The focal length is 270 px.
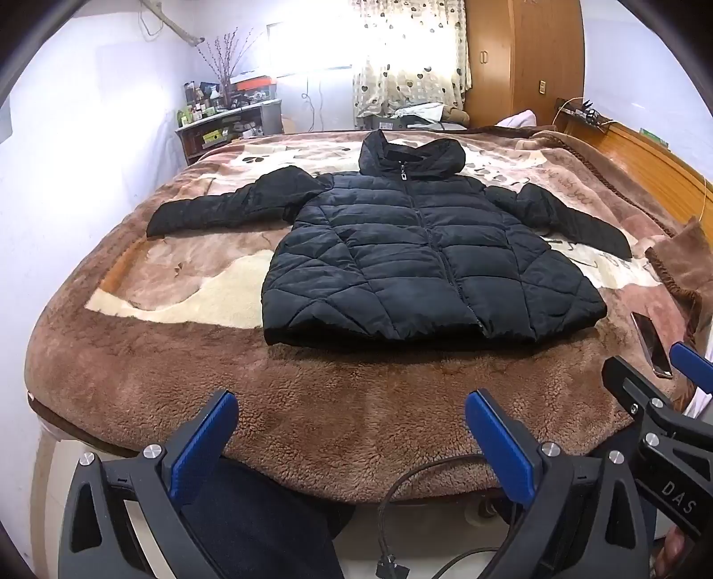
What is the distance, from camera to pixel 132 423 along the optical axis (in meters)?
0.215

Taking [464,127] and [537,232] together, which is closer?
[537,232]

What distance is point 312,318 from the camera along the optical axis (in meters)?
0.274

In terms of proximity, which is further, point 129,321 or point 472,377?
point 129,321

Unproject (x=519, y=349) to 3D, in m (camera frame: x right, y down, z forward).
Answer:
(0.211, 0.049, 0.300)

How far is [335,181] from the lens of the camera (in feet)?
1.951

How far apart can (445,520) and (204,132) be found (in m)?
2.531

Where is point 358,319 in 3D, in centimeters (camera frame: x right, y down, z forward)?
(0.6, 0.8, 28.5)

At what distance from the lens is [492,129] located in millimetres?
1092

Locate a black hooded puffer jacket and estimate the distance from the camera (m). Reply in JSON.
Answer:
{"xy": [414, 254], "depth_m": 0.383}

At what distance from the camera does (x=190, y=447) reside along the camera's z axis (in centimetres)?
6.8

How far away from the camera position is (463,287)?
0.341 m

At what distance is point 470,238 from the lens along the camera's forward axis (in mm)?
418

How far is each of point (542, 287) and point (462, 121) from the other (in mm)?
1839

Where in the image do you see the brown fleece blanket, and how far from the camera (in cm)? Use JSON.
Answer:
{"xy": [311, 392], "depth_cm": 27.2}

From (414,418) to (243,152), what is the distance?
1221 millimetres

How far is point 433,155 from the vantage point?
612 millimetres

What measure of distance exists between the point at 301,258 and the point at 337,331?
0.162 m
